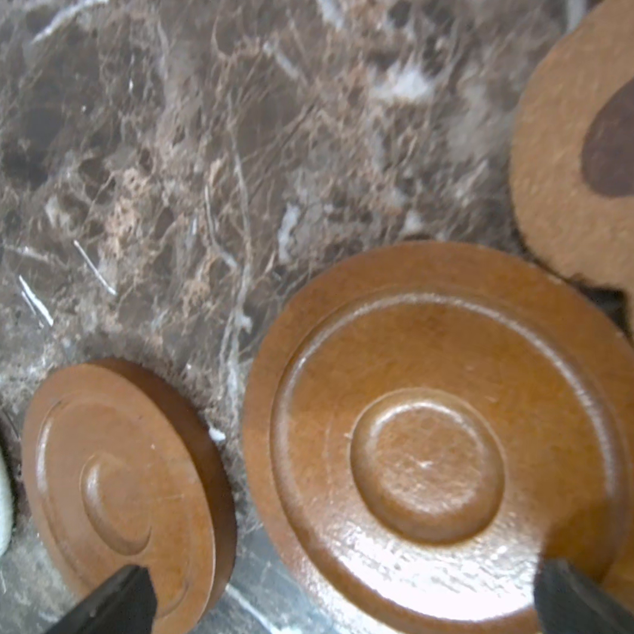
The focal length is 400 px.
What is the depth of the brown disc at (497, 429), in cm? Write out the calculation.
True size ≈ 10.6 cm
Opposite edges: (290, 568), (627, 344)
Apparent size = √((627 − 290)² + (568 − 344)²) = 405 px
Depth = focal length × true size ÷ apparent size = 400 × 10.6 ÷ 405 = 10.5 cm
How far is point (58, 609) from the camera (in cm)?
21.0
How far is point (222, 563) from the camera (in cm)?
14.4
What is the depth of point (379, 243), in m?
0.11
